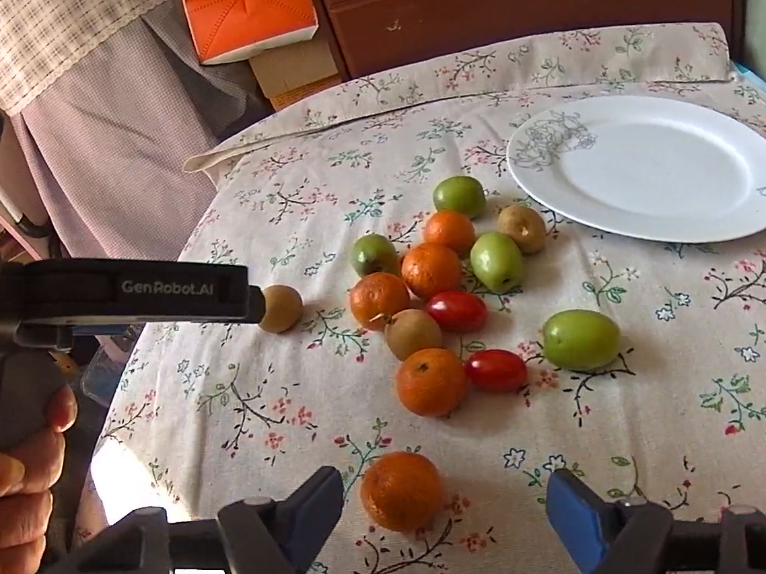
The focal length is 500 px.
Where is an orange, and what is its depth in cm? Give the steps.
Position in the image: (402, 488)
Opposite edges: (378, 459), (429, 527)
Size in pixels = sqrt((429 - 378)^2 + (527 - 459)^2) = 85 px
Real size ≈ 3.4 cm
Depth = focal length * real size / size in pixels = 500 * 3.4 / 85 = 20.0 cm
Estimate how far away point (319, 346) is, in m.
0.275
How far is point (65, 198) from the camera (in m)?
0.544
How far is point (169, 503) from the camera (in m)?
0.236
